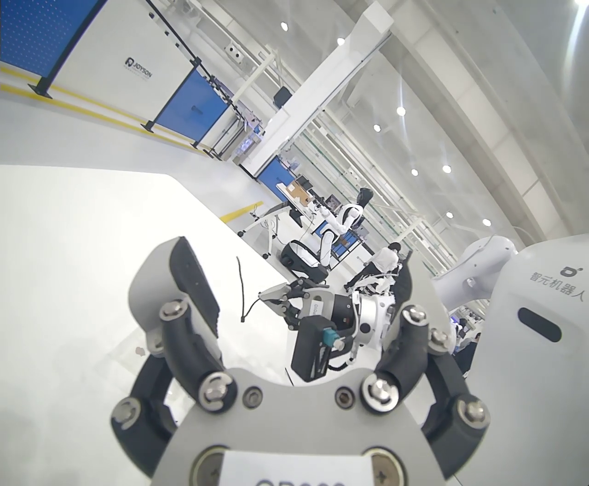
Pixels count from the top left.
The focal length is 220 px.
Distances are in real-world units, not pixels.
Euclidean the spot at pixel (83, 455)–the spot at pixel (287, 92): 5.6 metres
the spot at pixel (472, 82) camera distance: 3.0 metres
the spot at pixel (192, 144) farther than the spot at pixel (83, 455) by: 3.9 metres
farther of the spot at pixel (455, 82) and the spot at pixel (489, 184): The spot at pixel (489, 184)
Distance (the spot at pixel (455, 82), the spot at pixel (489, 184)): 2.3 metres
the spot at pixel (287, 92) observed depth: 4.7 metres
